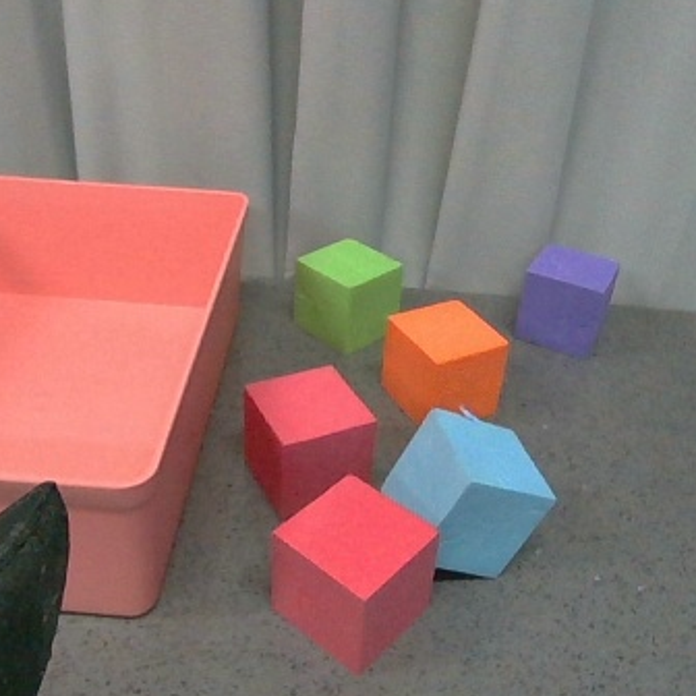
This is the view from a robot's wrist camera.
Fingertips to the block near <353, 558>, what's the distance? 29.7cm away.
